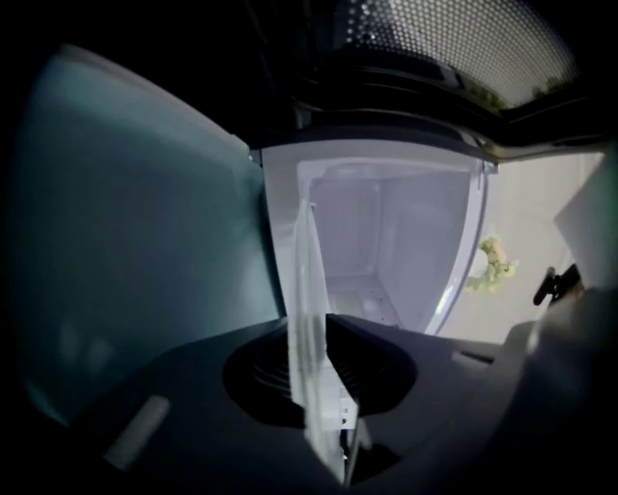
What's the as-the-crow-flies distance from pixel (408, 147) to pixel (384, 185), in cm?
Roughly 27.7 cm in a straight line.
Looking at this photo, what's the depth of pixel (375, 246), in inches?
Looks like 15.6 in.
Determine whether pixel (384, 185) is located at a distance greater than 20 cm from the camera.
Yes.
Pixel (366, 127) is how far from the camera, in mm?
It's about 69 mm away.
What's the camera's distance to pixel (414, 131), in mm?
67 mm.
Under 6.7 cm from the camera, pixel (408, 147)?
No.
